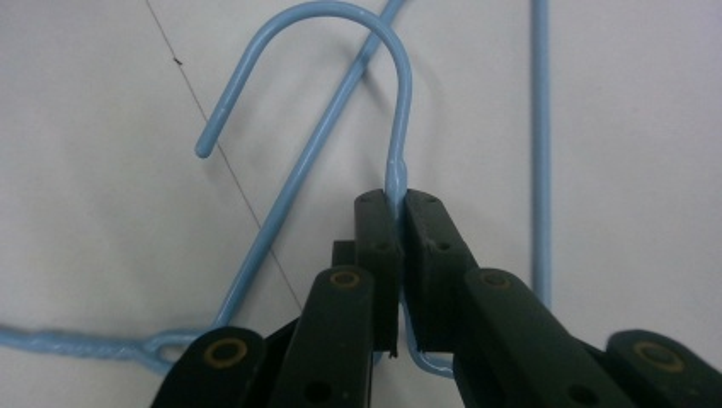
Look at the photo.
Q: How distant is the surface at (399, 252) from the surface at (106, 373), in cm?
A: It's about 9.8 cm.
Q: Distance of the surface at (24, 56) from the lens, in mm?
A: Looks like 118 mm.
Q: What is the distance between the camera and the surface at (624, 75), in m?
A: It's 0.126 m away.
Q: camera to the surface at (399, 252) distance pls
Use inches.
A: Approximately 2.9 in.
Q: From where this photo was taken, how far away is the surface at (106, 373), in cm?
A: That's 10.9 cm.
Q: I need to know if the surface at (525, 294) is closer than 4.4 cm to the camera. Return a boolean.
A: false
